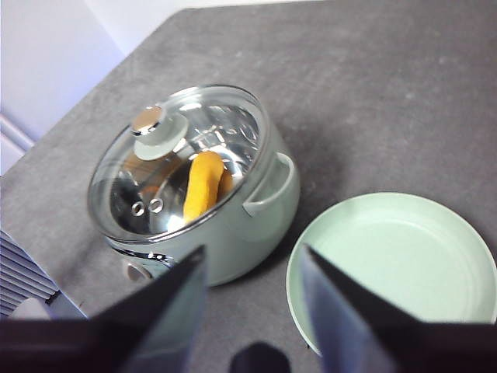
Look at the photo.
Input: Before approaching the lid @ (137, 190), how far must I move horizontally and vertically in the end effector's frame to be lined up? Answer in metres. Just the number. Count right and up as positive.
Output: (-0.160, -0.108)
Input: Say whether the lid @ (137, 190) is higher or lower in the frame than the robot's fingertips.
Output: Higher.
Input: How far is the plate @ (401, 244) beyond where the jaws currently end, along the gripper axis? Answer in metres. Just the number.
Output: 0.220
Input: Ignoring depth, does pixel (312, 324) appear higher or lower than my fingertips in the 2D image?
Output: Lower.
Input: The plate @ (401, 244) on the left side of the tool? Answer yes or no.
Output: No.
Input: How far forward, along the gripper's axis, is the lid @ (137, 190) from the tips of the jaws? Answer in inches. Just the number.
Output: 13.0
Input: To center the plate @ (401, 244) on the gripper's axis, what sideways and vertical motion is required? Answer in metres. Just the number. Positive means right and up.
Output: (0.161, -0.127)
